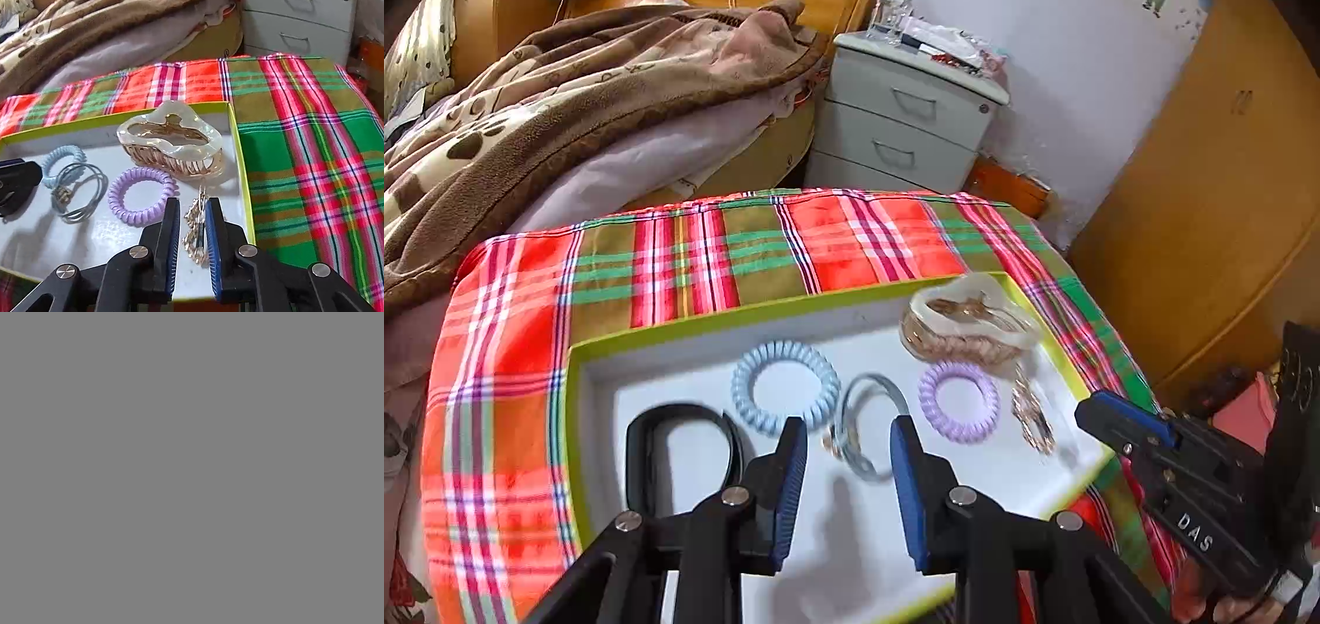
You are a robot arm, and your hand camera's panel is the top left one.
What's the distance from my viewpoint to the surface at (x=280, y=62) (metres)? 0.282
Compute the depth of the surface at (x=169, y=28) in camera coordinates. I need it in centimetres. 56.1
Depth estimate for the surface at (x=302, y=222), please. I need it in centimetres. 15.2
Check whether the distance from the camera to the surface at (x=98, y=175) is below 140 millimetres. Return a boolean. false
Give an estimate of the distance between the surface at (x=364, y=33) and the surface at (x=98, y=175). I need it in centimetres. 102.1
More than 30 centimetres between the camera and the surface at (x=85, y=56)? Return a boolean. true
